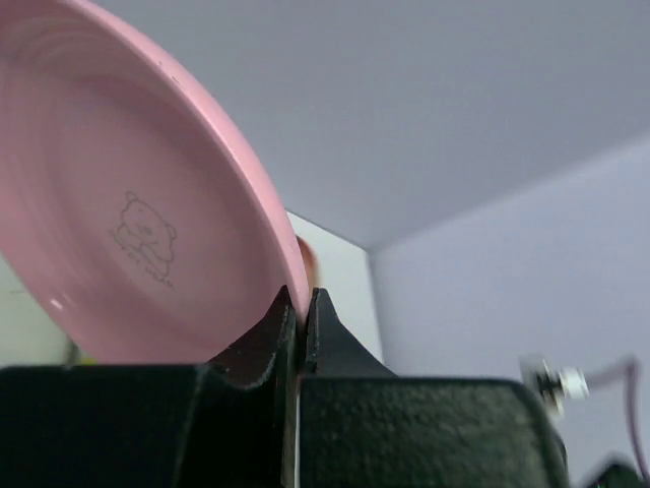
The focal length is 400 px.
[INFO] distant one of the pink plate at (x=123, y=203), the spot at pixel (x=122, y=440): The pink plate at (x=123, y=203).
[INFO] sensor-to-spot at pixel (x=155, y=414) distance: 1.2 in.
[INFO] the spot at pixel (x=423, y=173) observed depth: 33.3 in.
